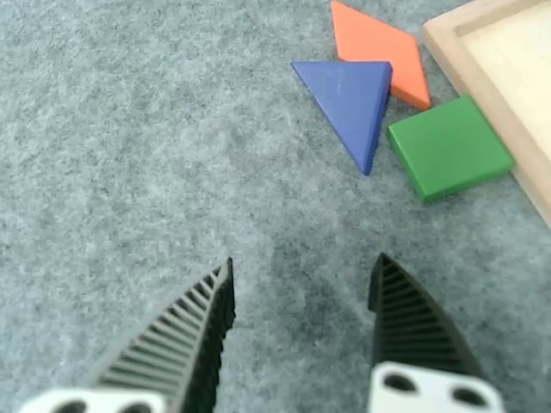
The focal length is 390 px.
Could you estimate how far the grey mat @ (128, 172) is from the camera? About 8 inches
Quick check: how far is the surface at (432, 97) from the grey mat @ (128, 172)? About 6 inches
Please determine how far apart the surface at (81, 143) and the surface at (462, 13) are. About 8 inches
Any idea how far the surface at (514, 248) is from the surface at (380, 210)? About 2 inches
i need the depth for the surface at (380, 210) About 6 inches
What is the depth value of the surface at (432, 97)? About 7 inches
Which one is more distant from the lens: the surface at (462, 13) or the surface at (514, 248)? The surface at (462, 13)
